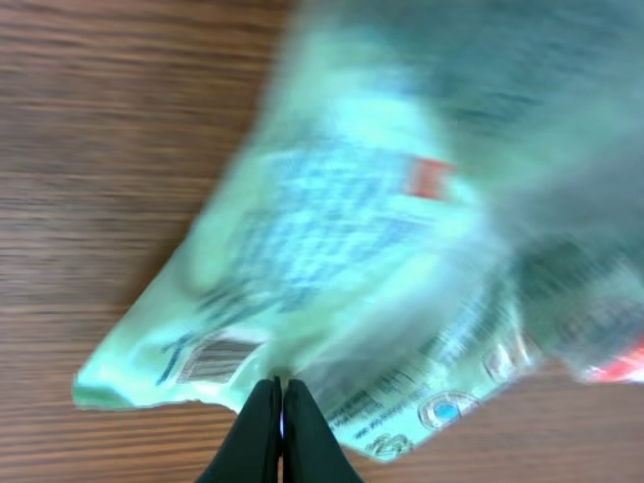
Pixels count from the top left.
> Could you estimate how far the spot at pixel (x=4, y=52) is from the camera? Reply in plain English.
Maybe 6.6 centimeters.
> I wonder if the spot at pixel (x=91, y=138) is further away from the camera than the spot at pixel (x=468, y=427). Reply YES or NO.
NO
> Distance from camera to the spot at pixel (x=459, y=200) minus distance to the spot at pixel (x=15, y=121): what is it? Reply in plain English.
By about 2.6 centimeters.
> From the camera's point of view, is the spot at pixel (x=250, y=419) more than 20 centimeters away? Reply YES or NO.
NO
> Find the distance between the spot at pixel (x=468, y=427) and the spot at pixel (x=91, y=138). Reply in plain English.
They're about 15.4 centimeters apart.
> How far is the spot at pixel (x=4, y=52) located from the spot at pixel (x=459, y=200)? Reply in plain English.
Straight line: 9.0 centimeters.
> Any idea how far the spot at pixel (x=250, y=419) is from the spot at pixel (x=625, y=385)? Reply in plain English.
Roughly 15.4 centimeters in a straight line.
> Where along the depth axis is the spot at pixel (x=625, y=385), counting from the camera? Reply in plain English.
Close to 16.5 centimeters.
